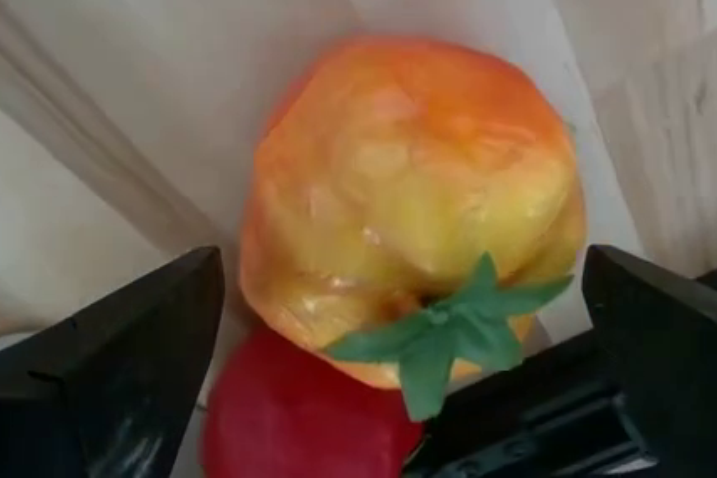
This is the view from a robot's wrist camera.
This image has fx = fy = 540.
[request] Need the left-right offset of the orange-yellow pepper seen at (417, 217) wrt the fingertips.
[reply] Best guess: 0.002 m to the right.
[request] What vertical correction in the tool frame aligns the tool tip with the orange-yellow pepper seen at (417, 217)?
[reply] That's 0.011 m up, gripper frame.
